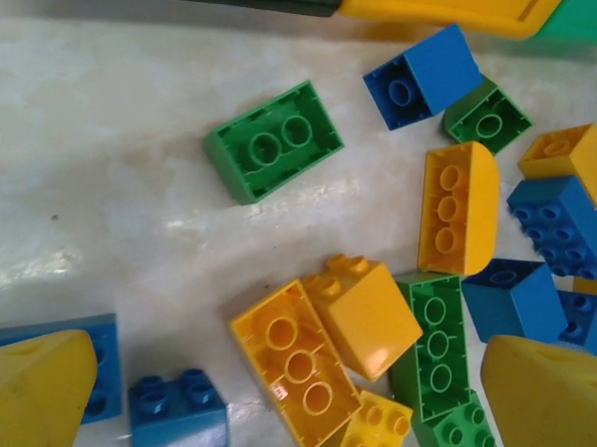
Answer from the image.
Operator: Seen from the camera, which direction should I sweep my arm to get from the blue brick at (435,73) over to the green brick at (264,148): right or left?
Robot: left
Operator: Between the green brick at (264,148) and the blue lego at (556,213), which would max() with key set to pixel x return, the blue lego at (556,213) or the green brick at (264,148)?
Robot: the blue lego
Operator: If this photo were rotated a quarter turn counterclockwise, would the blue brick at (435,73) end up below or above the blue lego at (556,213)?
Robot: below
